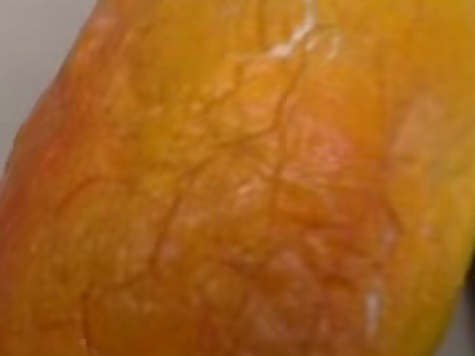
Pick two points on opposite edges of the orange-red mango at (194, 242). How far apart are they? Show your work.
Physical span ~ 4.3 cm
Endpoints: (6, 167), (440, 341)
Span in the image = sqrt((440 - 6)**2 + (341 - 167)**2) = 468 px
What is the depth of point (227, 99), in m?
0.062
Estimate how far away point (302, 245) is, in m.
0.059
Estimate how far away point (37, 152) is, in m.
0.069
